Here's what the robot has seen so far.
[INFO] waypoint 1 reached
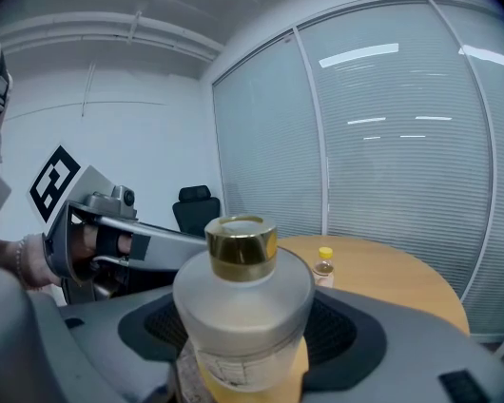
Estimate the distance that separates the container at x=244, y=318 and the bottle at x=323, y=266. A straight line from the container at x=244, y=318 to the bottle at x=323, y=266 would be 40.7 cm long.
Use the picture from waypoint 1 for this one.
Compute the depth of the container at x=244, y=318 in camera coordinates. Seen from the camera, the container at x=244, y=318 lies at a depth of 4.6 cm.
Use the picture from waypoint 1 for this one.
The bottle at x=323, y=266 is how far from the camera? In camera coordinates, the bottle at x=323, y=266 has a depth of 36.6 cm.
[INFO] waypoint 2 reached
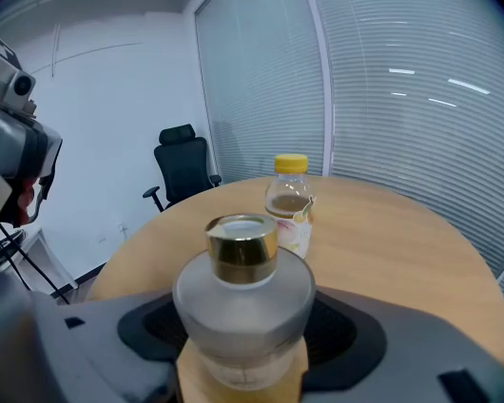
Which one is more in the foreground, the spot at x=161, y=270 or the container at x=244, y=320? Checking the spot at x=161, y=270 against the container at x=244, y=320, the one with less depth is the container at x=244, y=320.
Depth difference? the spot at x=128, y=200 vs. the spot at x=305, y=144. The front-to-back separation from the spot at x=305, y=144 back to the spot at x=128, y=200 is 41.9 cm.
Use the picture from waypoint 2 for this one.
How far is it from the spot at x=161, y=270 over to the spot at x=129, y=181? distance from the spot at x=161, y=270 to the spot at x=129, y=181 is roughly 140.4 cm
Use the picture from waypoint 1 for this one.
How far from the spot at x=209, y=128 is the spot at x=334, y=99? The distance from the spot at x=334, y=99 to the spot at x=209, y=128 is 133.0 cm.
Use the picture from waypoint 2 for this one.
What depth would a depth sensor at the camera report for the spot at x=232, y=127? By my estimate, the spot at x=232, y=127 is 108.9 cm from the camera.
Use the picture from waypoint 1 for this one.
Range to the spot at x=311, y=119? The spot at x=311, y=119 appears at a camera distance of 89.3 cm.
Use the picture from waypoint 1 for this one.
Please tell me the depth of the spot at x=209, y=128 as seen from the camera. Measured from the camera, the spot at x=209, y=128 is 158.0 cm away.
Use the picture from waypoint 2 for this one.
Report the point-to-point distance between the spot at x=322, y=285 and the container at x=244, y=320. A straight line from the spot at x=322, y=285 to the container at x=244, y=320 would be 19.4 cm long.
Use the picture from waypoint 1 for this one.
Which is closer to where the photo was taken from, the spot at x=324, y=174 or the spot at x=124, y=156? Between the spot at x=324, y=174 and the spot at x=124, y=156, the one that comes first in depth is the spot at x=324, y=174.
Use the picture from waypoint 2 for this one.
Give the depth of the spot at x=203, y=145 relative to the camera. The picture puts the spot at x=203, y=145 at a depth of 132.6 cm.
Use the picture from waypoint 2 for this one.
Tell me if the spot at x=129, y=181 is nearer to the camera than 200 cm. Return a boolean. true
